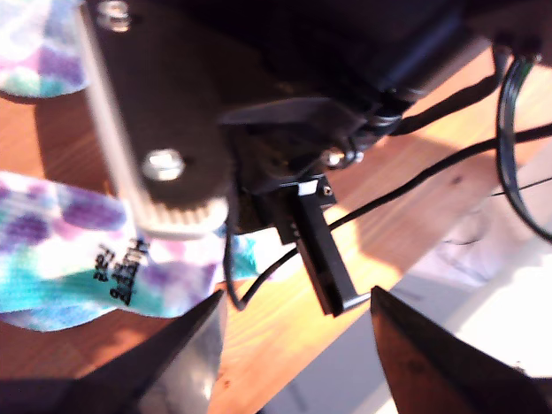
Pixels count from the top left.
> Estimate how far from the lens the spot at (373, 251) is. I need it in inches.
12.7
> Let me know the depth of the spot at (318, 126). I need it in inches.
5.4
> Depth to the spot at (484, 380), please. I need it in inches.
2.8
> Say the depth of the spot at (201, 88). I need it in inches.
4.4
